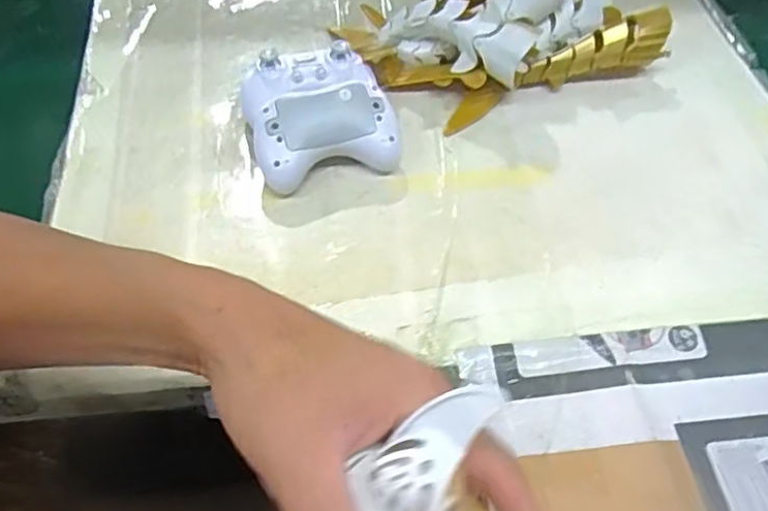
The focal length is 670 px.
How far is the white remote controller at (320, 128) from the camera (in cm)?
54.0
